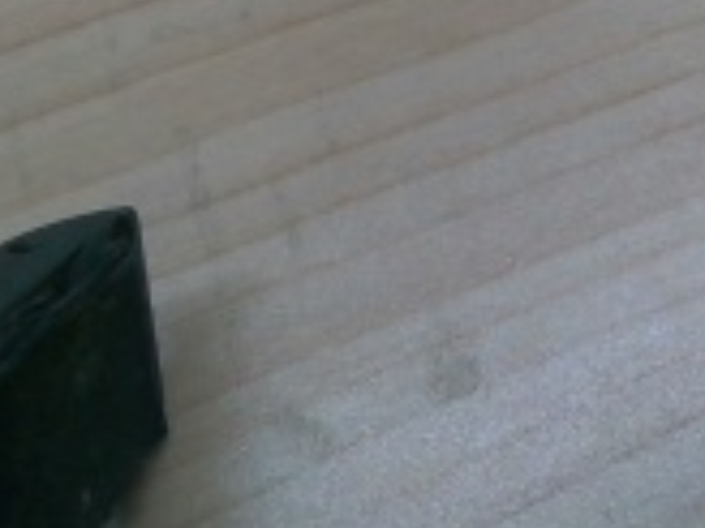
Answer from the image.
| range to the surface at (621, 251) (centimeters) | 10 |
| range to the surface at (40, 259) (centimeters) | 8 |
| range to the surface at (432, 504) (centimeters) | 9 |
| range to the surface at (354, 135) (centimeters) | 11 |
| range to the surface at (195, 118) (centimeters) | 11 |
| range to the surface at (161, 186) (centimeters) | 11 |
